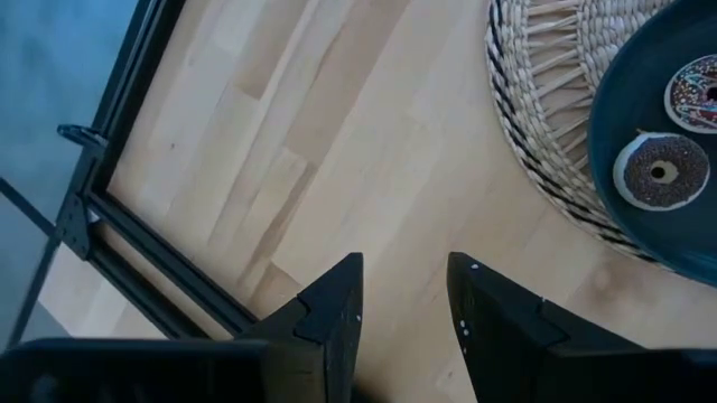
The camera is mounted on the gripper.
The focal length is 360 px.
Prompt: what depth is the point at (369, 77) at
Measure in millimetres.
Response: 324

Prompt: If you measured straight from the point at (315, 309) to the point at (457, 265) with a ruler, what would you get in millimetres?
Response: 43

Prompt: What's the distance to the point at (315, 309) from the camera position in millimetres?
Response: 69

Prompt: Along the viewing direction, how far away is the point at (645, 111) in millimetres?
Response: 243

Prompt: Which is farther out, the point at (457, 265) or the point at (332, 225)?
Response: point at (332, 225)

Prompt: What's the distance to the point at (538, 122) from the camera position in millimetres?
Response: 275

